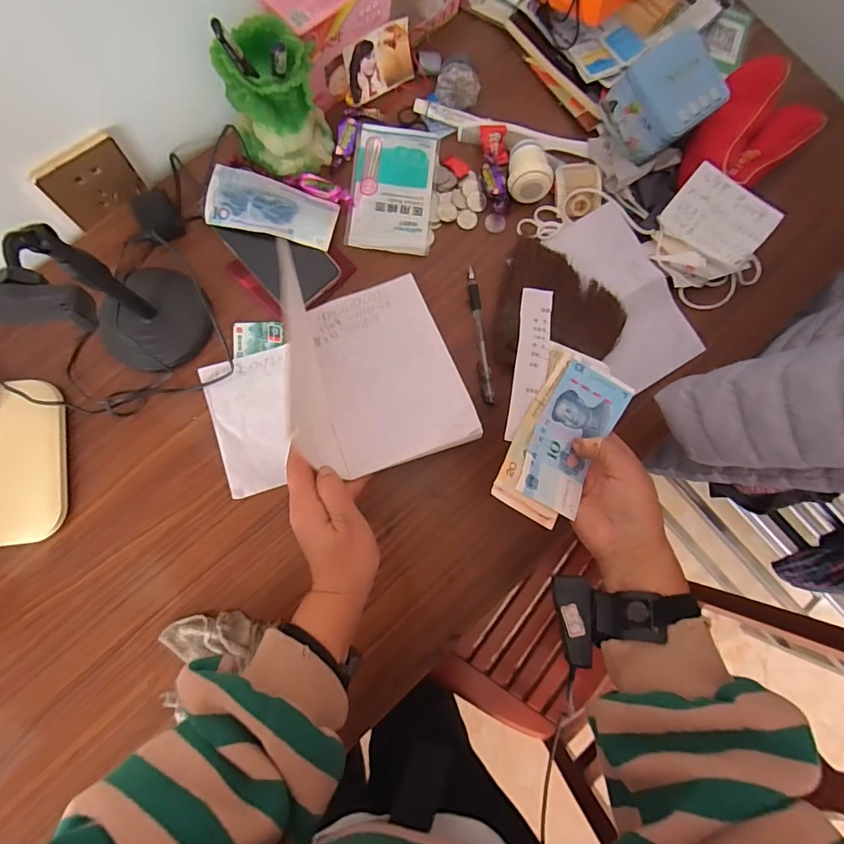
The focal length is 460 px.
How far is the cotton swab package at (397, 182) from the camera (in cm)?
53.9
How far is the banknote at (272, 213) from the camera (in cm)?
53.4
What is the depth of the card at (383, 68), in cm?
53.6
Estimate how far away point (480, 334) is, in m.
0.519
